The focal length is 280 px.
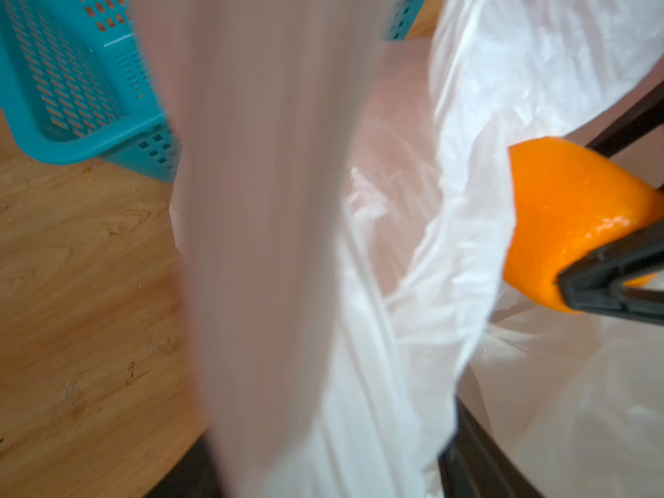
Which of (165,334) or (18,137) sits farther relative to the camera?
(165,334)

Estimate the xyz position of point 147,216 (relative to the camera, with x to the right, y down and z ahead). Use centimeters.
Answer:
(-17.5, -3.0, 27.3)

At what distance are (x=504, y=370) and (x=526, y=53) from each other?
220mm

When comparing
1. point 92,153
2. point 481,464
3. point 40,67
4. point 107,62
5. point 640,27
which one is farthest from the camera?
point 107,62

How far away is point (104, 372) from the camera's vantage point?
0.778ft

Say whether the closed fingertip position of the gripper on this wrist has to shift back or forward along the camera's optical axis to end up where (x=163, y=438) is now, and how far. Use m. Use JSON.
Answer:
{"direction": "forward", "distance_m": 0.129}

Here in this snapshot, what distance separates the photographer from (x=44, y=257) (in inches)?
10.37

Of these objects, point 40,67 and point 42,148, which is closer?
point 42,148

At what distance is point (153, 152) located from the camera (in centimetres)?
21.3

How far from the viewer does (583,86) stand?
0.320 feet

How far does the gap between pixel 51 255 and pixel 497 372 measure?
403 mm

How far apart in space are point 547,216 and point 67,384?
33.7 centimetres

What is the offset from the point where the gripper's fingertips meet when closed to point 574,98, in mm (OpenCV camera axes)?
(88, -100, 4)

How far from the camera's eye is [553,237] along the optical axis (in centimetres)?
9.0

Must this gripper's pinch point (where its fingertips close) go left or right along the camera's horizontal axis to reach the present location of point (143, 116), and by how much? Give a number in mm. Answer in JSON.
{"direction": "left", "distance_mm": 122}

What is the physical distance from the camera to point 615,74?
0.314ft

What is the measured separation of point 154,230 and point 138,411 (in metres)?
0.143

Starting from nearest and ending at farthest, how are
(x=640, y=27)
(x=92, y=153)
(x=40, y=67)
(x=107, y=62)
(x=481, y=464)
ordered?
(x=481, y=464), (x=640, y=27), (x=92, y=153), (x=40, y=67), (x=107, y=62)

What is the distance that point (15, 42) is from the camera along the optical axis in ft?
0.682

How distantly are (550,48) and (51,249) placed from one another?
0.380 meters

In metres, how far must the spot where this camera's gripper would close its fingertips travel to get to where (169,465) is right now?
0.204

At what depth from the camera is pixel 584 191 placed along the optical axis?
0.085 m

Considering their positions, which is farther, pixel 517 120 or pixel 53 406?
pixel 53 406

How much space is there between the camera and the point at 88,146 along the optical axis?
0.173 m

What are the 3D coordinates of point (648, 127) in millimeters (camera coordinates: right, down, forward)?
(135, -49, 112)

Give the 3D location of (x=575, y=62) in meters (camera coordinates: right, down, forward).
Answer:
(0.088, -0.063, 0.095)
